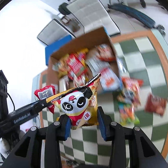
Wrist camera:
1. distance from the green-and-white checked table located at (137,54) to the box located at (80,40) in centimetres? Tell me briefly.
~25.2 cm
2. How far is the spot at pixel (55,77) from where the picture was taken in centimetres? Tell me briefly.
Close to 41.6 cm.
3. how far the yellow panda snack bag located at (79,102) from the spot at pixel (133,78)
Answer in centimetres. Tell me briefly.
Approximately 25.6 cm.
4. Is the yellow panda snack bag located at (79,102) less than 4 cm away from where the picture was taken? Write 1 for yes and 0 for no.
0
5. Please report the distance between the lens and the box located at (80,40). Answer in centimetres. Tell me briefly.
The box located at (80,40) sits about 31.7 cm away.
